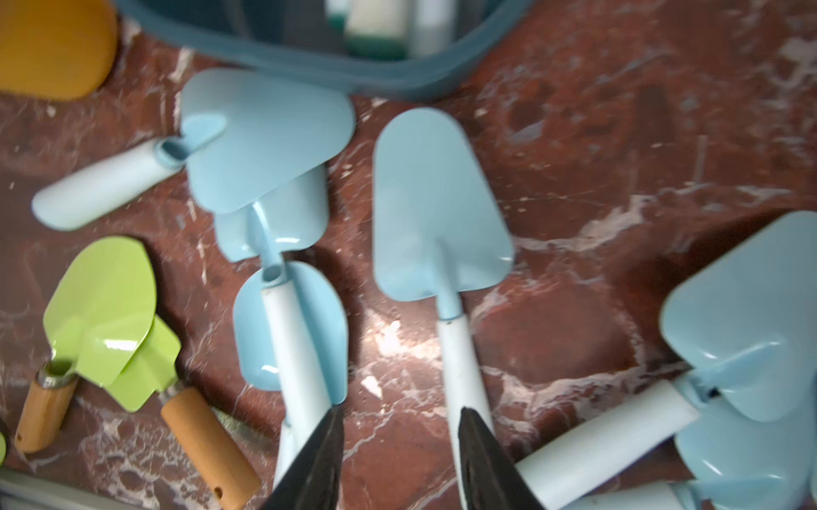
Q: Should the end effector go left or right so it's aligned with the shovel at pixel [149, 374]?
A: My answer: left.
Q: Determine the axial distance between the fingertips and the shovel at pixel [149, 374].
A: Approximately 8 cm.
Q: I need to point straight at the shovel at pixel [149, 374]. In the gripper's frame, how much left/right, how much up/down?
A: It's 18 cm to the left and 7 cm down.
